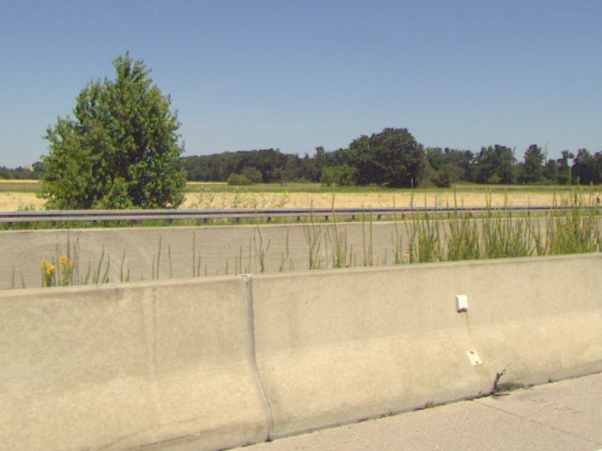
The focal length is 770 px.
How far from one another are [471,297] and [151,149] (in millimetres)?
24422

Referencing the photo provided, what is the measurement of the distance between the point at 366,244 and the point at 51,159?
77.5 feet

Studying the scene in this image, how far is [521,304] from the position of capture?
233 inches

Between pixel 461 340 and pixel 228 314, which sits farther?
pixel 461 340

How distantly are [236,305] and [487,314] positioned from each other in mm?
2129

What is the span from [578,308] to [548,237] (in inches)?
108

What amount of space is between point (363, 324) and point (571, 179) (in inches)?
234

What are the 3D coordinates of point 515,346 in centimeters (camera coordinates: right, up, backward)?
(149, -81, -565)

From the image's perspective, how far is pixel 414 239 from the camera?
26.1 feet

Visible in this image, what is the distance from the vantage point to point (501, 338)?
5725 millimetres

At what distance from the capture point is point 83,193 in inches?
1107

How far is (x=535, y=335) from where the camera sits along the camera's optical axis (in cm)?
592

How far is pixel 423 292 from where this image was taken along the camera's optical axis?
5.33m

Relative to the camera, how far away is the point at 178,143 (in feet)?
98.9

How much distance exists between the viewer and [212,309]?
14.2ft

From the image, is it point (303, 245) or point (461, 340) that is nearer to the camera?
point (461, 340)

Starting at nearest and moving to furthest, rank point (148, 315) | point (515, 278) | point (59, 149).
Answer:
1. point (148, 315)
2. point (515, 278)
3. point (59, 149)

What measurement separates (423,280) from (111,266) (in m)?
2.49

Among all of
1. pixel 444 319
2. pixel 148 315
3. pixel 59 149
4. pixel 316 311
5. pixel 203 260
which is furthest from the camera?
pixel 59 149

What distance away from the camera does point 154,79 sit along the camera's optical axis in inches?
1123

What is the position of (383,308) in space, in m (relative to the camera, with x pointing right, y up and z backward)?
(0.52, -0.51, -5.10)

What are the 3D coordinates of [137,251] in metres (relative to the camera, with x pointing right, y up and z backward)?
(-1.40, -0.21, -6.45)

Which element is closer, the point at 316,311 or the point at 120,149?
the point at 316,311
